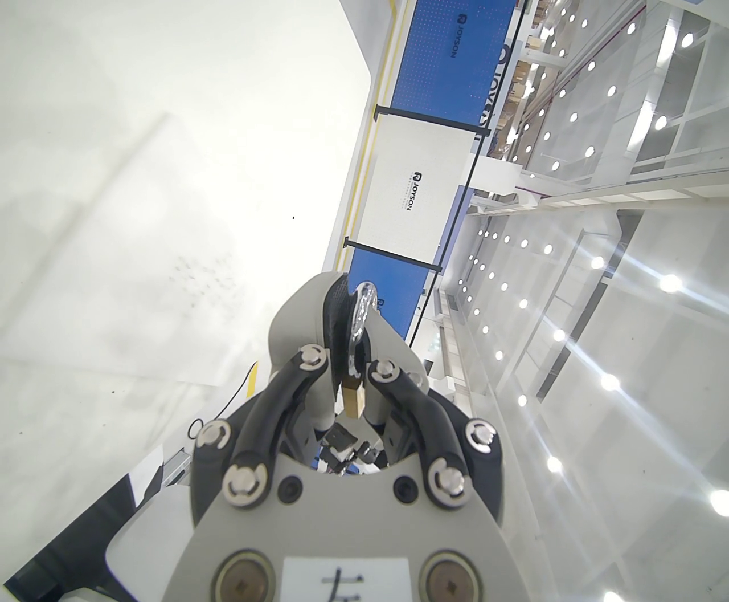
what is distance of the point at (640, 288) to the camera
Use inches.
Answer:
243.4 inches
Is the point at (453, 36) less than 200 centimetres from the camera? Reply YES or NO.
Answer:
NO
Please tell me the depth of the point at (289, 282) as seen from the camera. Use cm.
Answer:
54.9 centimetres
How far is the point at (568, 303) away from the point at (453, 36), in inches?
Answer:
313.3 inches
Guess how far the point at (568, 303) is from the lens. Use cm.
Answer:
773.0 centimetres
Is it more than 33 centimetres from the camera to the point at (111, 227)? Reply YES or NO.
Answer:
NO
